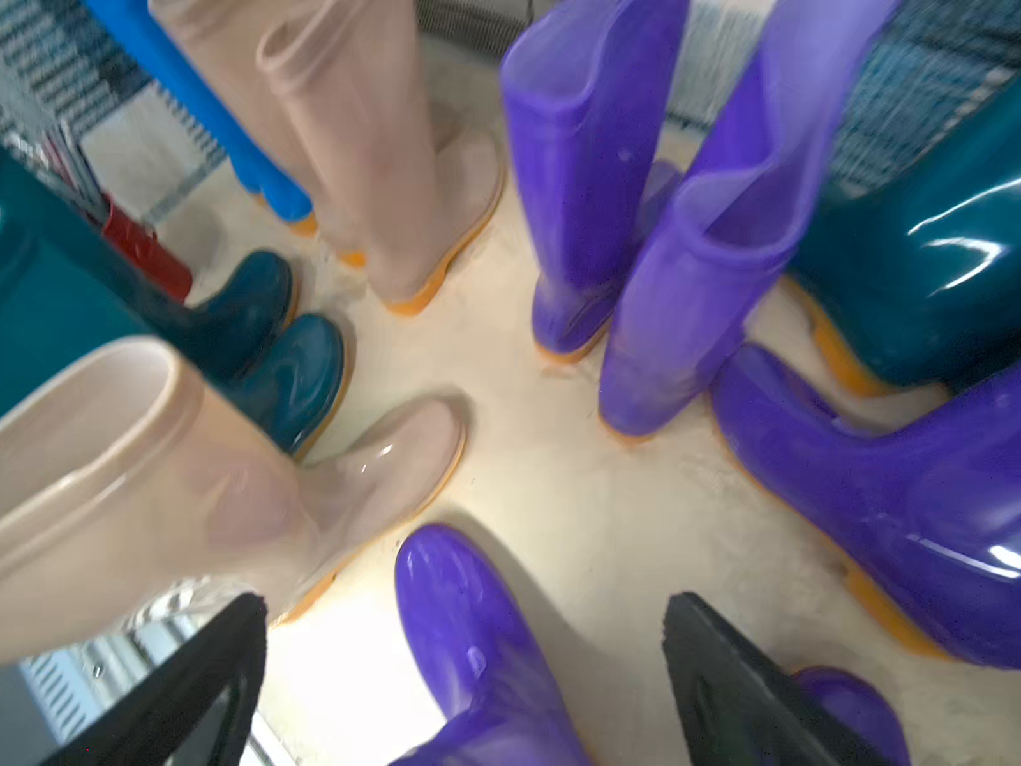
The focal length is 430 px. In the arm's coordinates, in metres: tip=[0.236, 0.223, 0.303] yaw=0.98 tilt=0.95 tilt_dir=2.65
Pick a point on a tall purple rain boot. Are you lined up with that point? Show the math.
Tall purple rain boot: pixel (722, 243)
Going straight down, the gripper lands at: (515, 622)
Offset right in the picture: about 0.087 m
Offset up in the picture: about 0.111 m
Picture right, in the arm's axes = (cos(yaw), sin(yaw)) = (cos(0.98), sin(0.98)) = (0.557, 0.830)
Picture up, in the arm's axes = (-sin(yaw), cos(yaw)) = (-0.830, 0.557)
Move = offset right * picture right + offset up * picture up = 0.087 * (0.557, 0.830) + 0.111 * (-0.830, 0.557) = (-0.044, 0.134) m
Goal = tip + move = (0.236, 0.223) + (-0.044, 0.134) = (0.192, 0.357) m
Distance to move = sqrt((-0.044)^2 + 0.134^2) = 0.141 m
Lined up (within 0.02 m)? 0.141 >= 0.02, so no
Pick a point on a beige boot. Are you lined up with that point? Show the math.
Beige boot: pixel (122, 490)
Going straight down, the gripper lands at: (515, 622)
Offset right in the picture: about -0.140 m
Offset up in the picture: about 0.041 m
Picture right, in the arm's axes = (cos(yaw), sin(yaw)) = (cos(0.98), sin(0.98)) = (0.557, 0.830)
Picture up, in the arm's axes = (-sin(yaw), cos(yaw)) = (-0.830, 0.557)
Move = offset right * picture right + offset up * picture up = -0.140 * (0.557, 0.830) + 0.041 * (-0.830, 0.557) = (-0.112, -0.093) m
Goal = tip + move = (0.236, 0.223) + (-0.112, -0.093) = (0.124, 0.130) m
Distance to move = sqrt((-0.112)^2 + (-0.093)^2) = 0.146 m
Lined up (within 0.02 m)? 0.146 >= 0.02, so no
